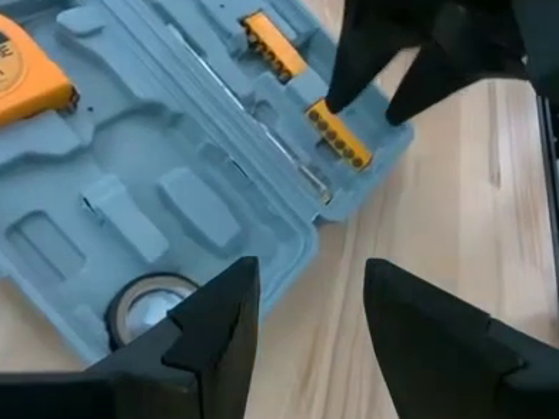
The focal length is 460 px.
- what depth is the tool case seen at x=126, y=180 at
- 220 mm.
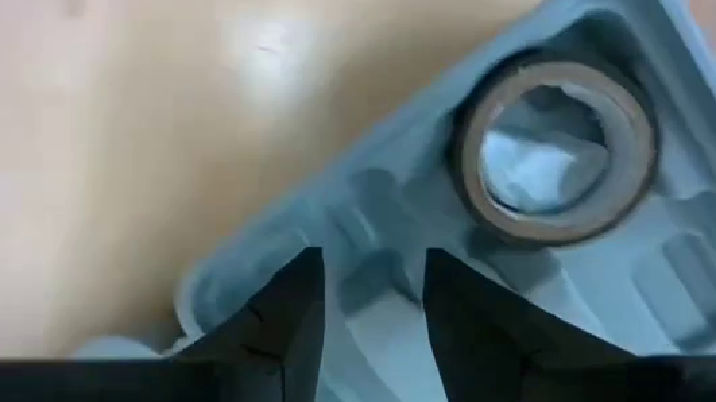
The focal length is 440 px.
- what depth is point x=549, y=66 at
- 87 mm.
